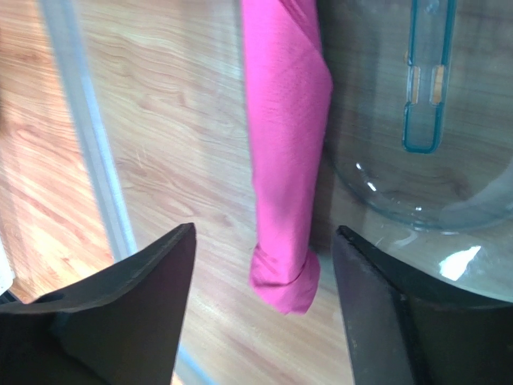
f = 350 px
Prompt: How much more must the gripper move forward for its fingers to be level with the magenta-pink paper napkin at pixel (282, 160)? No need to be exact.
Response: Around 2 cm to go.

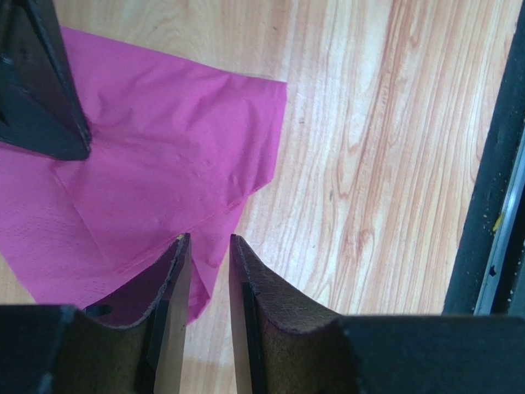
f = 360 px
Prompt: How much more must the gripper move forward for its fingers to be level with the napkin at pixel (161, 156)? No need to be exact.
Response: Around 5 cm to go.

